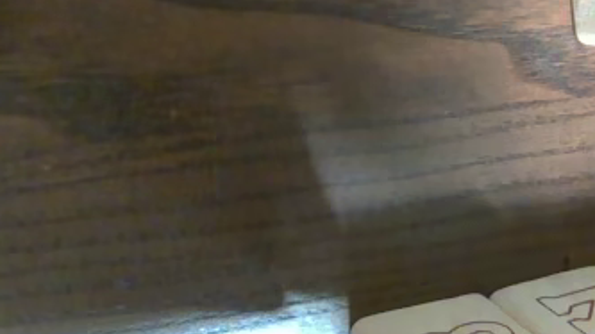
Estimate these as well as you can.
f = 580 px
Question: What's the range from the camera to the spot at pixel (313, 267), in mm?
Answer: 107 mm

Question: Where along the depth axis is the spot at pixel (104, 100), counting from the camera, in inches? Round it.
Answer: 4 in

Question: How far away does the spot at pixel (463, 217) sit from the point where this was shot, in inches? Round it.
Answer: 4 in

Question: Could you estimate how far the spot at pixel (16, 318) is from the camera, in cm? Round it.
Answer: 10 cm

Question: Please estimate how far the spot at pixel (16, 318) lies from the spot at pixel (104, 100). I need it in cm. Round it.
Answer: 4 cm

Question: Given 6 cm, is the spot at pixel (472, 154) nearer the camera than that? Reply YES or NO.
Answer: NO

